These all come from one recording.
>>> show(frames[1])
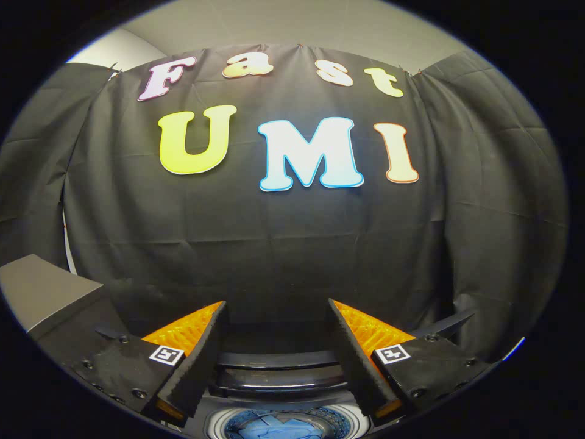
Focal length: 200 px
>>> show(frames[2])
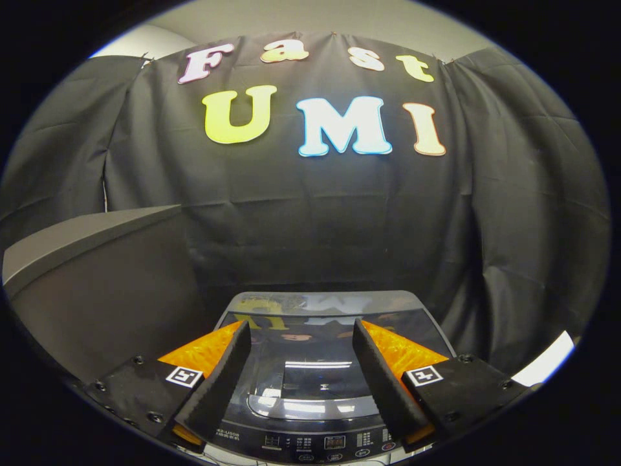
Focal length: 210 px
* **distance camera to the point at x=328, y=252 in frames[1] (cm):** 67
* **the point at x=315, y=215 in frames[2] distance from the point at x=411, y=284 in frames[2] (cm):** 56
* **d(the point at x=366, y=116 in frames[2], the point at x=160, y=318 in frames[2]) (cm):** 91
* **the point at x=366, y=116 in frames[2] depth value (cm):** 69
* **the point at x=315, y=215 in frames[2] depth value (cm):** 79
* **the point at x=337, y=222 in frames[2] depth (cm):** 79
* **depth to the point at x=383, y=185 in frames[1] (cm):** 67
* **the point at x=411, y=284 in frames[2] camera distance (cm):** 85
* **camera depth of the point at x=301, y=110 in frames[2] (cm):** 71
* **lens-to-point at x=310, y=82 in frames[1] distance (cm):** 65
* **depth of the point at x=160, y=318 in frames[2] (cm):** 21
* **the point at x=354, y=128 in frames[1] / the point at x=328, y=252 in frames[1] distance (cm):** 54
